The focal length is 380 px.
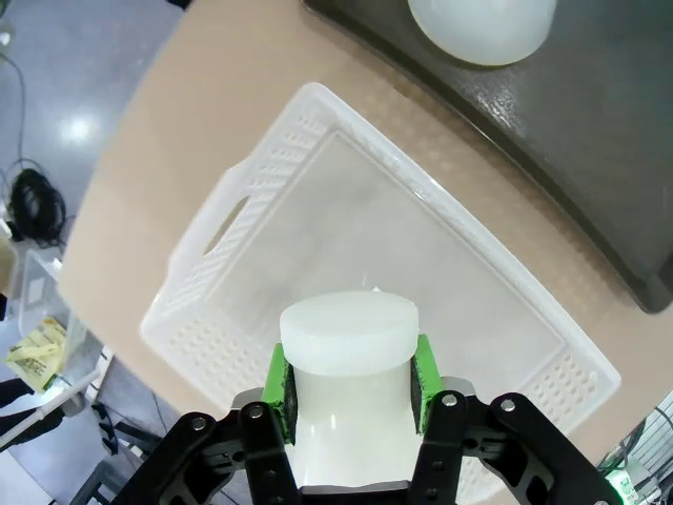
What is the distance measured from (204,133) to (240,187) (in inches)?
3.95

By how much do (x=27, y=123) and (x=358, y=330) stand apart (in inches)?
77.00

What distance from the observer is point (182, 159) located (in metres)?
0.288

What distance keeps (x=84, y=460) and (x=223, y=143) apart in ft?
8.158

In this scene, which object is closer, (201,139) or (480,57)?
(480,57)

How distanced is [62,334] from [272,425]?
181.2 cm

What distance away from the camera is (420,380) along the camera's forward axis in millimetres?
121

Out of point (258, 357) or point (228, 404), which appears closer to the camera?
point (228, 404)

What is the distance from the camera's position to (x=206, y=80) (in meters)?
0.268

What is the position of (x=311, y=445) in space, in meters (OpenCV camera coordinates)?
(-0.009, 0.070, 0.130)

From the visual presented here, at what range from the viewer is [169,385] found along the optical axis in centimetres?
35.0

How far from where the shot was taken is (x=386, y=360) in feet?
0.403

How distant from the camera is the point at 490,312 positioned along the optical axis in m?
0.281

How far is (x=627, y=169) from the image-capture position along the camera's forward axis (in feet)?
0.761

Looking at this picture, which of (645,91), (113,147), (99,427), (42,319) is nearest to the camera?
(645,91)

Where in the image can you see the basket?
(264, 210)

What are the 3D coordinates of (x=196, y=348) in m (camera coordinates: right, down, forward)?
(-0.107, 0.069, 0.272)

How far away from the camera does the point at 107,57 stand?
3.752ft
